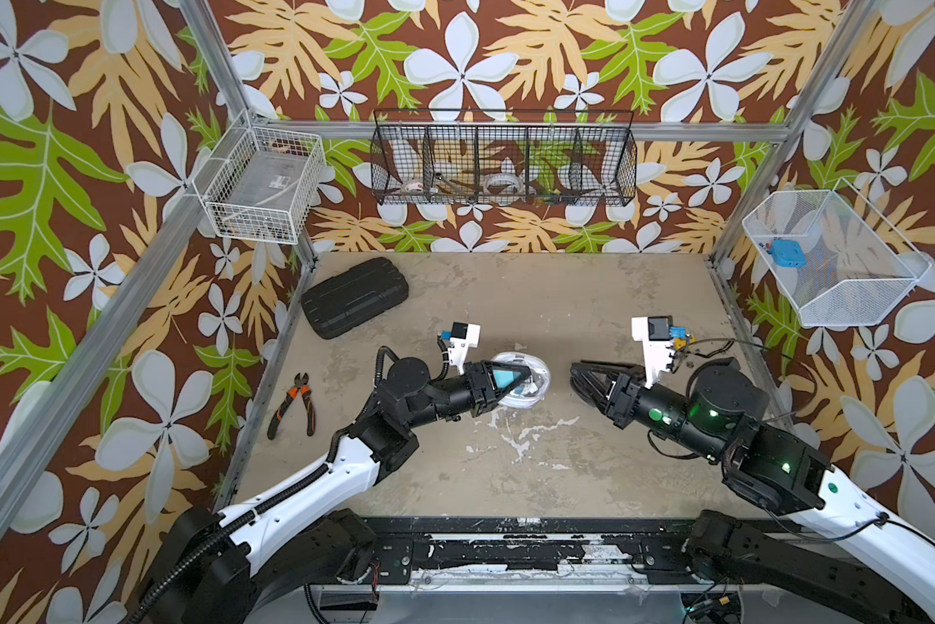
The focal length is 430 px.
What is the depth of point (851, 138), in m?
0.816
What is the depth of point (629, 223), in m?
1.194
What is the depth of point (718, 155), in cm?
102.5
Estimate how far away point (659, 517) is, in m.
0.814
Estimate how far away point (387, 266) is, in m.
1.131
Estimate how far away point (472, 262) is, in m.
1.231
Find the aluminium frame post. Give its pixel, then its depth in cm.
(247, 109), 90.5 cm
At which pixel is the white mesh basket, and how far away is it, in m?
(839, 262), 0.831 m
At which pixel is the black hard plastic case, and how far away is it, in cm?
(330, 307), 104.3 cm
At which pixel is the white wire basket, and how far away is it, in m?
(257, 184), 0.869 m
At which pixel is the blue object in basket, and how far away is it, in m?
(789, 253), 0.870 m
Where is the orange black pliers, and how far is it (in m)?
(300, 380), 0.974 m
